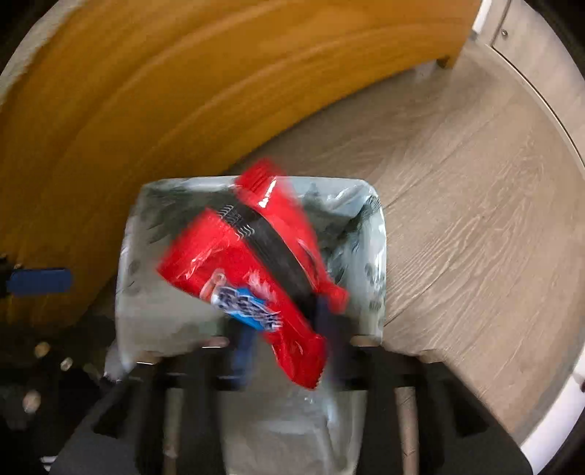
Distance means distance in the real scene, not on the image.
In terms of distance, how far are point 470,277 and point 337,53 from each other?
15.44 inches

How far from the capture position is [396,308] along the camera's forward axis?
299mm

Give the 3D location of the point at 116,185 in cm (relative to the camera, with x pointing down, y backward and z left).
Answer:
(-5.9, -17.6, 18.1)

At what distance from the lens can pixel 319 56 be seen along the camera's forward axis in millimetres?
194

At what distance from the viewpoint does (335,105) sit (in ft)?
1.210

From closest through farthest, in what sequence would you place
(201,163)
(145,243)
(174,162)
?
(145,243) → (174,162) → (201,163)

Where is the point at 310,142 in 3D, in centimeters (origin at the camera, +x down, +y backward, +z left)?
(-17.2, -36.1, -3.4)

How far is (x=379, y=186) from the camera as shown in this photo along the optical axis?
1.095 ft

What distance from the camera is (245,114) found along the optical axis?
0.225 metres

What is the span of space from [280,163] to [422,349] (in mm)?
382

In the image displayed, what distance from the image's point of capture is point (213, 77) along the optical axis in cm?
15.5

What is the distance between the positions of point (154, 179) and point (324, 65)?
0.247 m

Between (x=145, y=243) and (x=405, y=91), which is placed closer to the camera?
(x=145, y=243)

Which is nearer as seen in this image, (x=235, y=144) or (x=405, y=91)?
(x=235, y=144)

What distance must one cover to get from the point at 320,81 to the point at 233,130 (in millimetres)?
134

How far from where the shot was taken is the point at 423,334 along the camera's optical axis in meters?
0.285

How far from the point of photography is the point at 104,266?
10.22 inches
